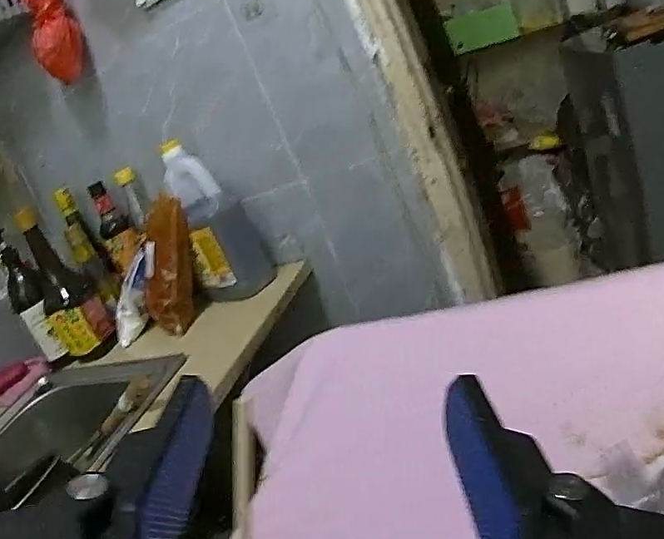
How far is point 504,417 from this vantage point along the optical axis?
351 millimetres

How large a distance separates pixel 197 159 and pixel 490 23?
126.4 cm

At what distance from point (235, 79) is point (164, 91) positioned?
5.04 inches

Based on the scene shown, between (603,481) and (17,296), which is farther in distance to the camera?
(17,296)

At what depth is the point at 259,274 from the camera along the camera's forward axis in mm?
755

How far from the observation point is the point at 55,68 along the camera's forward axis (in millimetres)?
682

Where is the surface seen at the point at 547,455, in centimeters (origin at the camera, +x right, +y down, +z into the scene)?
(14.4, 12.4, 30.5)

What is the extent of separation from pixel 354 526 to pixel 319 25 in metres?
0.59

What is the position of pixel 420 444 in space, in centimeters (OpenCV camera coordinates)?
(6.5, 12.8, 35.6)

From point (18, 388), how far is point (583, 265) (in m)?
1.65

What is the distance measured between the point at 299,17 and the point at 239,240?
0.33m

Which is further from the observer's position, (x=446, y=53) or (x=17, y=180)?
(x=446, y=53)

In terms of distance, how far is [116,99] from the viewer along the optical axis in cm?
76.2

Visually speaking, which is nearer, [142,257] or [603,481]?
[603,481]

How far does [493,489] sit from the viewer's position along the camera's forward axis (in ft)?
0.28

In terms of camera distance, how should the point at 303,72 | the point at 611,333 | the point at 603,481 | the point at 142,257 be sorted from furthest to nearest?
the point at 142,257
the point at 303,72
the point at 611,333
the point at 603,481

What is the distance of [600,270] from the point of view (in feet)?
5.27

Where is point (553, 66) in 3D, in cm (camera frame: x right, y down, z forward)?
(83.3, -75.4, 167.8)

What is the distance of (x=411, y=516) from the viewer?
12.04 inches

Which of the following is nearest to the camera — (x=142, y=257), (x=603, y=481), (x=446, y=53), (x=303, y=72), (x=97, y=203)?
(x=603, y=481)

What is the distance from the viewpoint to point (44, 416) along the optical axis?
2.351 ft

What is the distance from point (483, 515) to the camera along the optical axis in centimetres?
8.5

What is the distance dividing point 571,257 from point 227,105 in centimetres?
128.7
